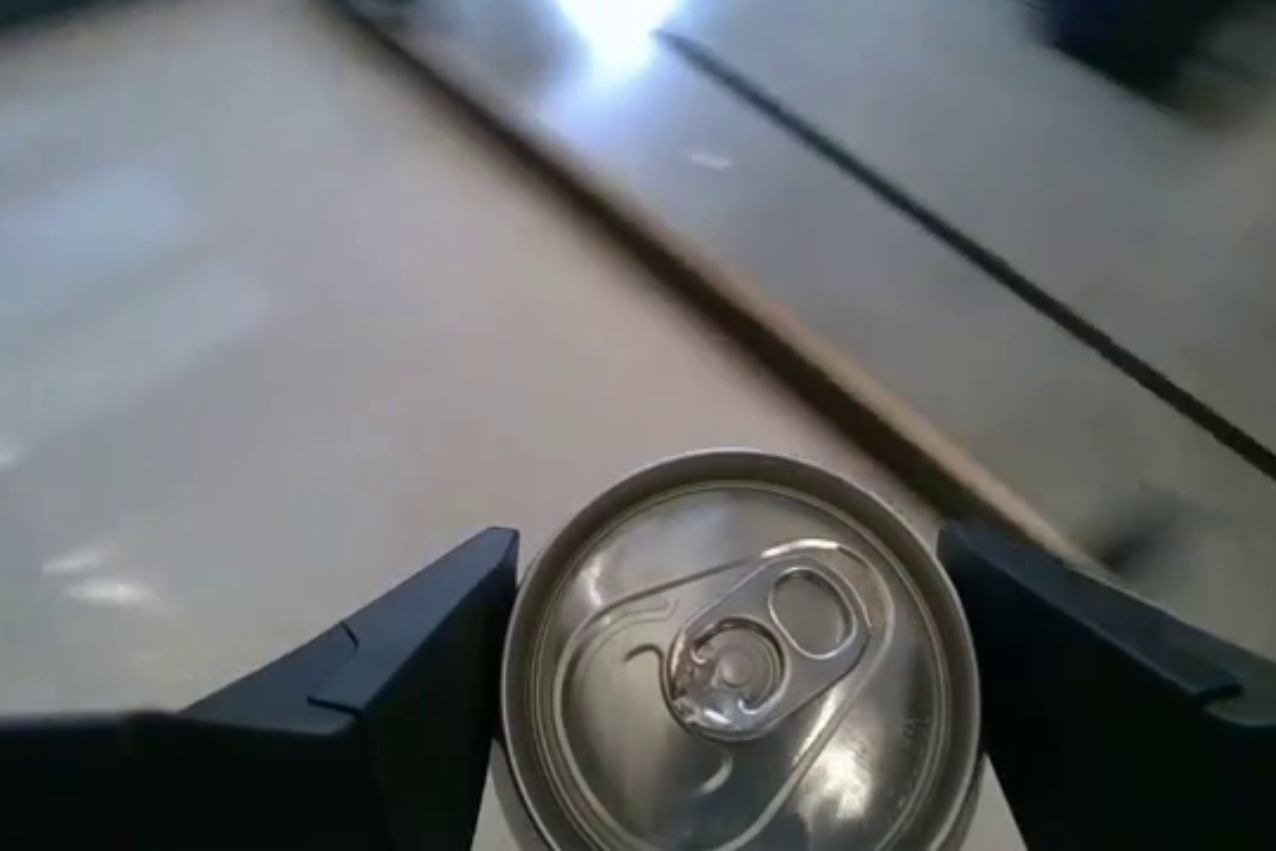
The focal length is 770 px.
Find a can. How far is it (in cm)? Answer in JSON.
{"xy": [738, 681], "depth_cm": 9.1}
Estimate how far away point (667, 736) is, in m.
0.09
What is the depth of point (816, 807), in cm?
8.5
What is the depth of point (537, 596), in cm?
9.4
